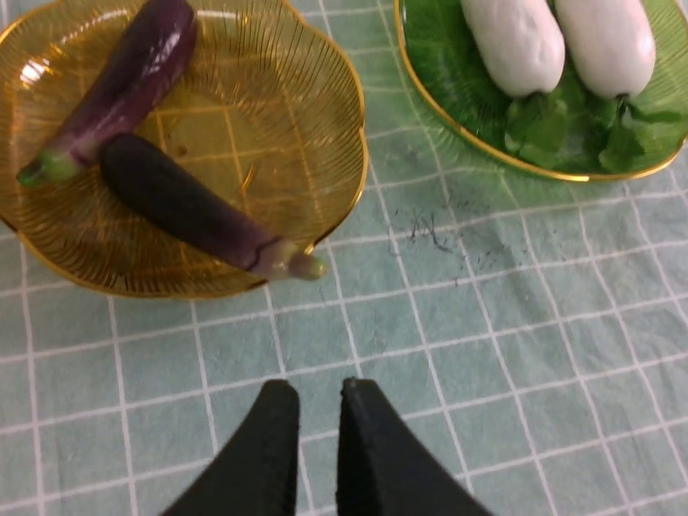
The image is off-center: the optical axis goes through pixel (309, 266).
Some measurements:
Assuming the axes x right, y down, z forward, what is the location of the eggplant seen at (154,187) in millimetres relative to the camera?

-90, -46, 378

